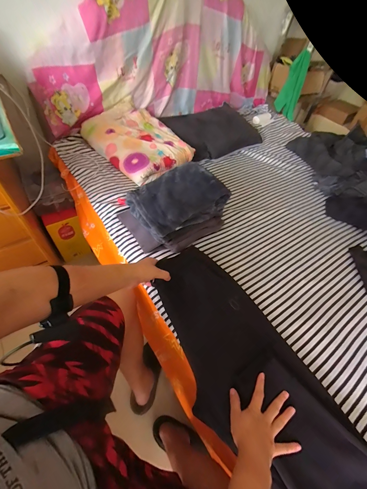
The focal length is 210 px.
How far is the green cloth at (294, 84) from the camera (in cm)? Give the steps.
Opposite edges: (306, 48), (285, 117)
Physical size ≈ 49.8 cm
Apparent size = √((306 − 285)² + (117 − 48)²) = 72 px
Distance = focal length × physical size / apparent size = 210 × 49.8 / 72 = 145.2 cm
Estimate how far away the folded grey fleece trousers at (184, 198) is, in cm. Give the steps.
Opposite edges: (138, 221), (219, 180)
Physical size ≈ 32.5 cm
Apparent size = √((219 − 138)² + (221 − 180)²) = 91 px
Distance = focal length × physical size / apparent size = 210 × 32.5 / 91 = 75.0 cm
